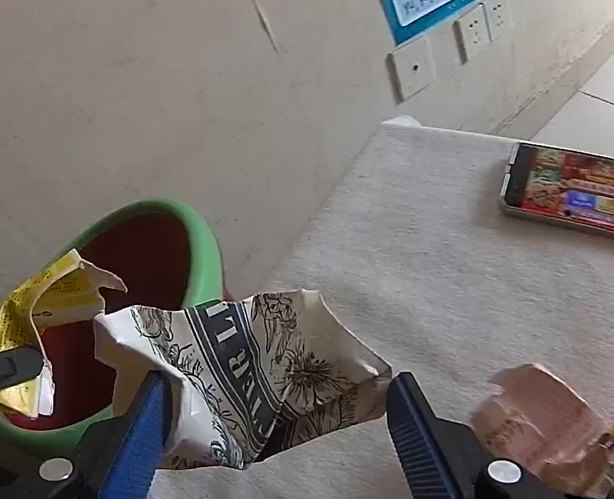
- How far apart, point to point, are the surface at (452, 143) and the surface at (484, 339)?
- 18.7 cm
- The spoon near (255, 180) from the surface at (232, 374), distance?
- Can't see any spoon
